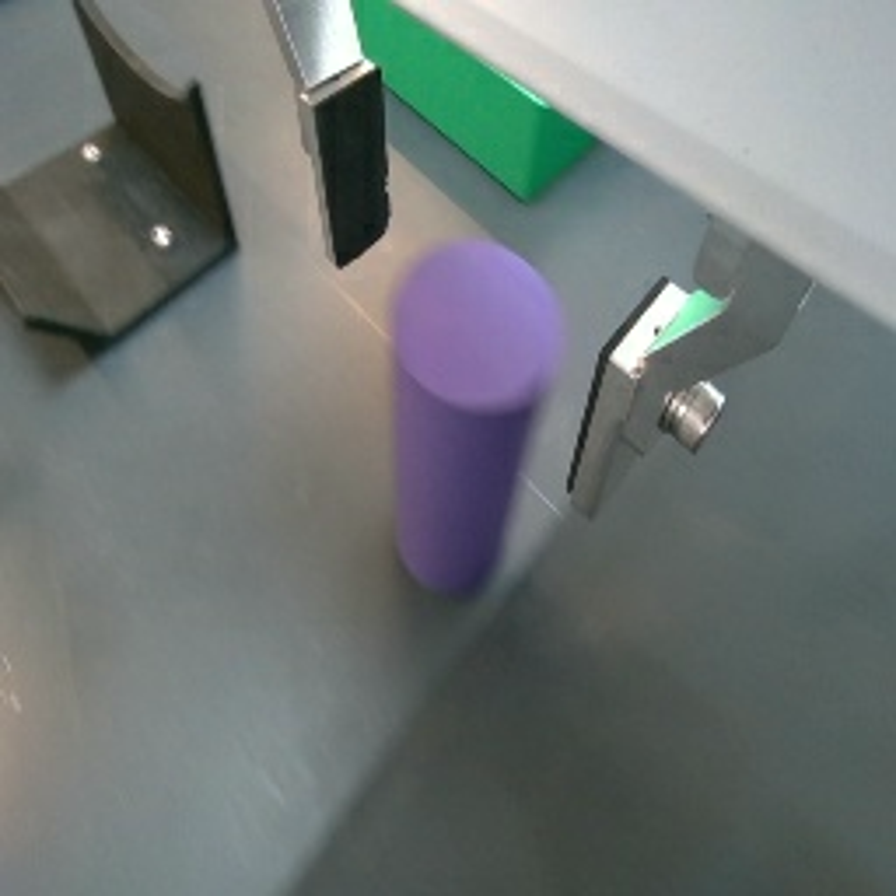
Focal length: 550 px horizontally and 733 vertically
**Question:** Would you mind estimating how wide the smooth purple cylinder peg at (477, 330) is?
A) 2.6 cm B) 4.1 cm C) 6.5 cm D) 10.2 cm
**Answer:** B)

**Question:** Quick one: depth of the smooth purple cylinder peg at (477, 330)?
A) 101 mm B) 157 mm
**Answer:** B)

